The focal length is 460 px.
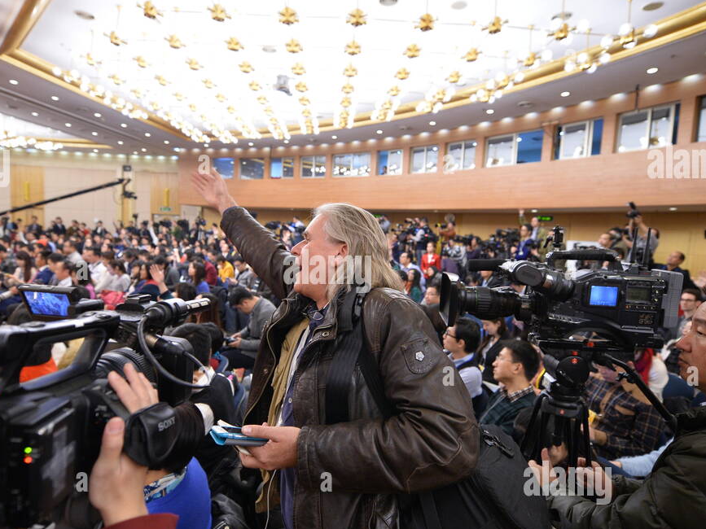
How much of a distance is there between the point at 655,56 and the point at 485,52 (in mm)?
2766

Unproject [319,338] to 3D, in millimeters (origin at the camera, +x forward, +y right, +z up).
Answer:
(1081, -83, -181)

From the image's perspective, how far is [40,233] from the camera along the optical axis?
14861 millimetres

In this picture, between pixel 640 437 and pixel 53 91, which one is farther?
pixel 53 91

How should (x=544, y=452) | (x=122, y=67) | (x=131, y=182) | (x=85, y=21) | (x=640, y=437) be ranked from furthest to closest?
(x=131, y=182) → (x=122, y=67) → (x=85, y=21) → (x=640, y=437) → (x=544, y=452)

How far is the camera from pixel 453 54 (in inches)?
367

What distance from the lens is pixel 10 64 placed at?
9.30 meters

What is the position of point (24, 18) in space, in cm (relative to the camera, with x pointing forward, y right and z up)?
(723, -511, 377)

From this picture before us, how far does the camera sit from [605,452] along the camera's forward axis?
2474 millimetres

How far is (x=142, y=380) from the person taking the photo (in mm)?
726

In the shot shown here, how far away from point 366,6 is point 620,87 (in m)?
5.89

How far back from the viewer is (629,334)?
5.36 ft

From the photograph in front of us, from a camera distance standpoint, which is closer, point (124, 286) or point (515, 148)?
point (124, 286)

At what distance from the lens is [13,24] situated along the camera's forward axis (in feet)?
24.3

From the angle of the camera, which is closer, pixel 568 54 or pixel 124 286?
pixel 124 286

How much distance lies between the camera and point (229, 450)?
214 cm

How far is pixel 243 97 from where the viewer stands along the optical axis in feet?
42.3

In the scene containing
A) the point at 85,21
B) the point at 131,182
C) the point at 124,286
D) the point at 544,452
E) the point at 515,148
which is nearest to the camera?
the point at 544,452

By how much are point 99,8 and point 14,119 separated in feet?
34.1

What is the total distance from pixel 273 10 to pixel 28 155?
19094 millimetres

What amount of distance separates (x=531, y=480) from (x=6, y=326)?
4.01 feet

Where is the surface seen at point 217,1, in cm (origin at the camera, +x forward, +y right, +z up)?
(752, -215, 407)

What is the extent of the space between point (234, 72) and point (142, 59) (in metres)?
2.51
